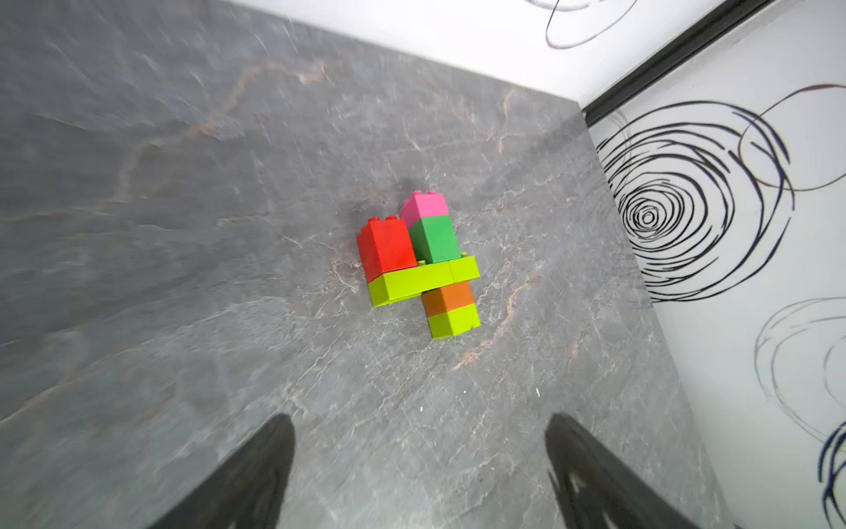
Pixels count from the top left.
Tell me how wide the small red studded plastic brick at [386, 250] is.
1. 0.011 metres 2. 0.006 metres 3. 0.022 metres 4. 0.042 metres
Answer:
4
